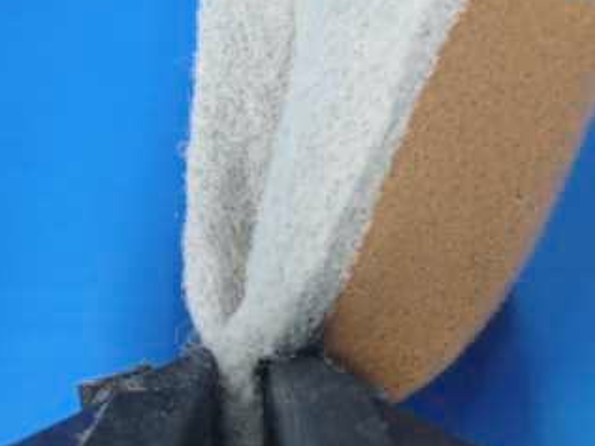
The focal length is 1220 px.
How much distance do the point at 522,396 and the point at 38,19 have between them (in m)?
0.095

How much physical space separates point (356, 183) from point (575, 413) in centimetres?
5.6

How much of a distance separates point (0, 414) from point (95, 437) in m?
0.080

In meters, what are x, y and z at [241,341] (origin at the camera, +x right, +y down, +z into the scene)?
(-0.007, 0.015, 0.152)

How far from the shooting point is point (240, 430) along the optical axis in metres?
0.152

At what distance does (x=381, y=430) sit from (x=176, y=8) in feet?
0.348

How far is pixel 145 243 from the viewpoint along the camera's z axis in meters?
0.186

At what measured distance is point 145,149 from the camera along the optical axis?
0.190m

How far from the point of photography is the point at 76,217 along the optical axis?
0.618 feet

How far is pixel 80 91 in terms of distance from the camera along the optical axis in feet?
0.634

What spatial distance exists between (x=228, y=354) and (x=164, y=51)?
6.1 cm

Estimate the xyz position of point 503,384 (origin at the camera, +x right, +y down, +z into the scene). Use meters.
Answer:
(0.030, 0.024, 0.180)

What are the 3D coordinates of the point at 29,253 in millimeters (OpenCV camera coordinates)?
(-41, 5, 187)

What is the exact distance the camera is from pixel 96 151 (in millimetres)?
191

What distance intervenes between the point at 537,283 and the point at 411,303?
0.119 feet

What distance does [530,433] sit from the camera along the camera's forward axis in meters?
0.179

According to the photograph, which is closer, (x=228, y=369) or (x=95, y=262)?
(x=228, y=369)

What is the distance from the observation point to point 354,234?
5.95 inches

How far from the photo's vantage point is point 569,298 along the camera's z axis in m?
0.184
